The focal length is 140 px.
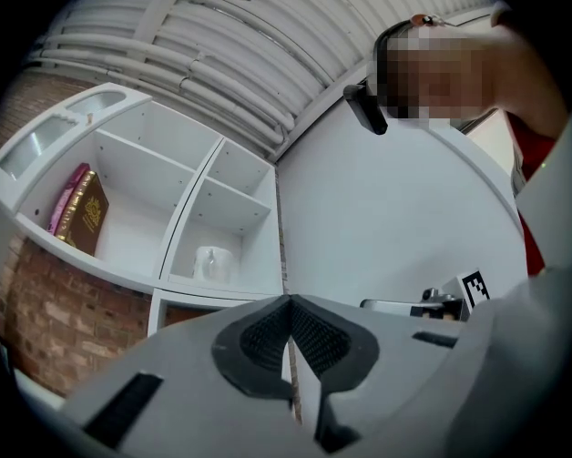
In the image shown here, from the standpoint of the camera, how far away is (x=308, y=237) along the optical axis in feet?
2.672

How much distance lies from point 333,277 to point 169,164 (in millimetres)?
766

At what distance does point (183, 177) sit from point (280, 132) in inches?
47.22

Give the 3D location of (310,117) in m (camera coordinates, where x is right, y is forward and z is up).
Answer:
(0.236, 1.115, 1.097)

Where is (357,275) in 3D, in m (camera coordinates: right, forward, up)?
(0.308, 0.538, -0.201)

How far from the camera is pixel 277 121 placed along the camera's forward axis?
968 mm

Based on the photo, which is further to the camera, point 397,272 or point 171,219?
point 397,272

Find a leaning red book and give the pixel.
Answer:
(84, 209)

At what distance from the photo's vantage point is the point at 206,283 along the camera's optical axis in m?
0.247

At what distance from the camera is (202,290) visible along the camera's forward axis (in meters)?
0.236

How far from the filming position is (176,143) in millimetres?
489

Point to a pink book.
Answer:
(64,191)

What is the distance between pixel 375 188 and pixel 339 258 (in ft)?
1.285

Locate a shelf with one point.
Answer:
[185, 230]

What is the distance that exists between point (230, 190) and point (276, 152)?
98.9 cm

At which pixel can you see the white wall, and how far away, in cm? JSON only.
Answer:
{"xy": [385, 224], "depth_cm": 51.5}

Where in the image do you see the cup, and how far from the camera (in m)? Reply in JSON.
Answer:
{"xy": [213, 263], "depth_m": 0.294}

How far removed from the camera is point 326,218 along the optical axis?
2.501 feet

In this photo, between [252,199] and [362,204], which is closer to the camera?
[252,199]

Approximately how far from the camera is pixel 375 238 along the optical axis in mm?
532

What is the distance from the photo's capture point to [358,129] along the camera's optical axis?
783mm

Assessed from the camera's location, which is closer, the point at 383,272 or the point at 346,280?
the point at 383,272
